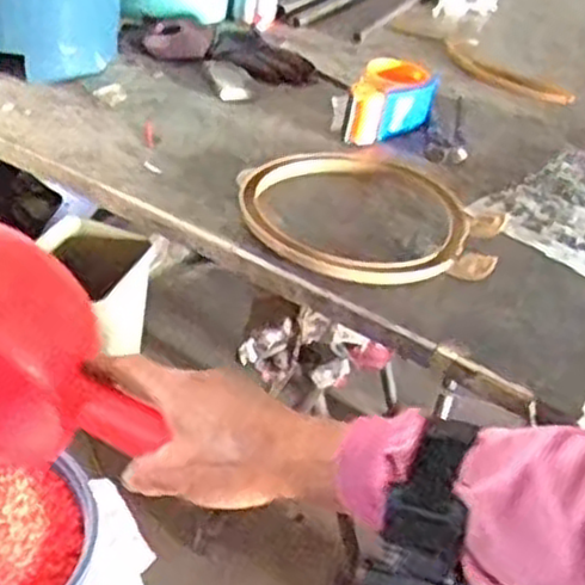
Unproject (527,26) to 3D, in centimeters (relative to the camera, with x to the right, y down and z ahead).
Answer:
(37.6, -43.0, 144.7)

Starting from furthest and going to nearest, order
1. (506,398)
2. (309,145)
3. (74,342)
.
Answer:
(309,145), (506,398), (74,342)

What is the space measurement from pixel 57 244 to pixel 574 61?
984mm

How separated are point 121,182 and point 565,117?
626mm

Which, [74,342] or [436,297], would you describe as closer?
[74,342]

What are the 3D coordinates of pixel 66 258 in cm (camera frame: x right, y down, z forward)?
(-45.3, -6.8, 172.0)

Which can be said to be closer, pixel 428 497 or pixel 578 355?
pixel 428 497

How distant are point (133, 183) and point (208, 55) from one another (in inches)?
13.66

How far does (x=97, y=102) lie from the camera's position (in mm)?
1042

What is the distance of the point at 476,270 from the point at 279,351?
42.0 centimetres

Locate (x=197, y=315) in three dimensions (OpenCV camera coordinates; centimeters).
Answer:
(-21.8, 5.2, 197.6)

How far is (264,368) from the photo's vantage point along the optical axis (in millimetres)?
1232

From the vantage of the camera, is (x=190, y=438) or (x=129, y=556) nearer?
(x=190, y=438)

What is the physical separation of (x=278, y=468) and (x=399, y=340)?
37.8cm

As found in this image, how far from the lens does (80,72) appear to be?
1129mm

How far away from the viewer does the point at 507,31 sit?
56.87 inches

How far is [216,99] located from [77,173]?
0.247 m

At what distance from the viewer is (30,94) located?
41.02 inches

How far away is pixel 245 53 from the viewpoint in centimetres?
118.9

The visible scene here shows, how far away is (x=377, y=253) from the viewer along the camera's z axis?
0.893m

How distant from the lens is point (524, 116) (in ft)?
3.874

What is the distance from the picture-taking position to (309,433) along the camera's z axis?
0.433m

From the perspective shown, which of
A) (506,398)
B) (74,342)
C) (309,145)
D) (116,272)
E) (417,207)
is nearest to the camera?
(74,342)
